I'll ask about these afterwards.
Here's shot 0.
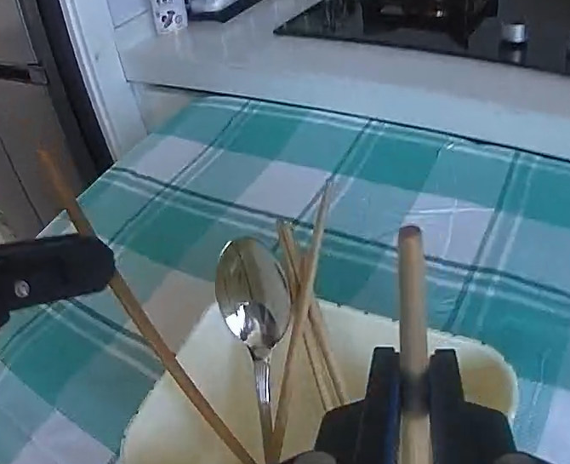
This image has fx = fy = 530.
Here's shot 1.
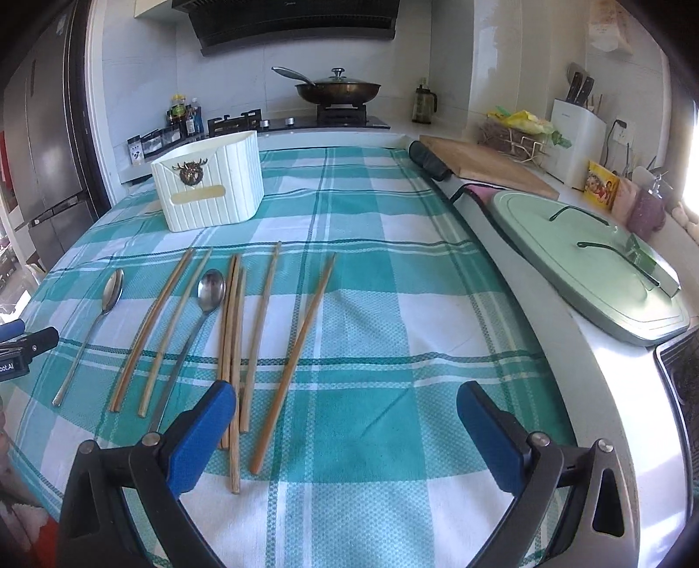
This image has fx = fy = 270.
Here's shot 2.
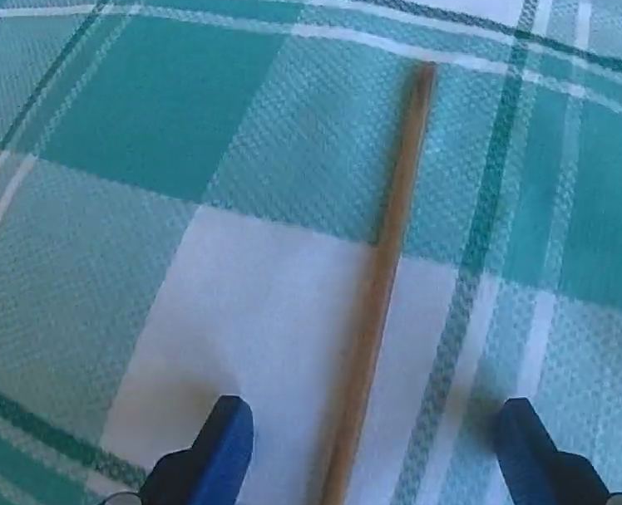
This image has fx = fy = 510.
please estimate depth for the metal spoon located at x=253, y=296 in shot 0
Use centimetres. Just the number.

25.3

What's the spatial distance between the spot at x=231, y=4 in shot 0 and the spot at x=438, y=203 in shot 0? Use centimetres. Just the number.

55.7

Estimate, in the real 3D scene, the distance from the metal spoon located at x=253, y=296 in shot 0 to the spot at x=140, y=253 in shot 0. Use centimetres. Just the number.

29.8

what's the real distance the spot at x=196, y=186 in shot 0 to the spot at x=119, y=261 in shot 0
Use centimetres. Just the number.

12.5

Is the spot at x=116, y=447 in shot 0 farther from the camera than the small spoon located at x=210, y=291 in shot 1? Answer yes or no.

Yes.

